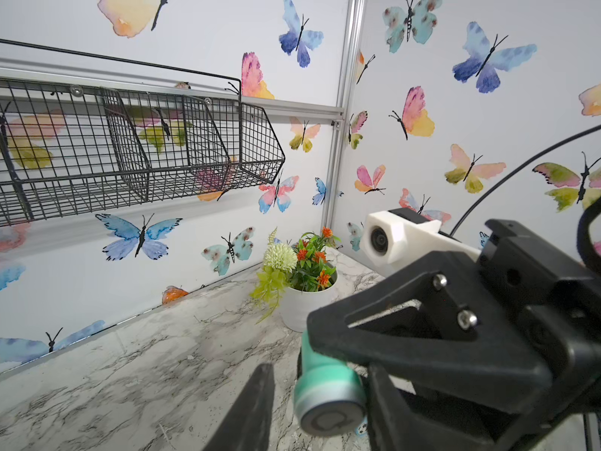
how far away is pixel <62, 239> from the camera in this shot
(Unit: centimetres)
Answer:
43.4
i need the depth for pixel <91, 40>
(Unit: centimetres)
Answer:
37.2
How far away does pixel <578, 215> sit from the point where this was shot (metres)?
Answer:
0.461
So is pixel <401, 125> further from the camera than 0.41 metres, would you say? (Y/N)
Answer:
Y
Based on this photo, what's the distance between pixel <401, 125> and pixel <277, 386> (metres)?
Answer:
0.642
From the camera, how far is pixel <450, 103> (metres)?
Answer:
0.575
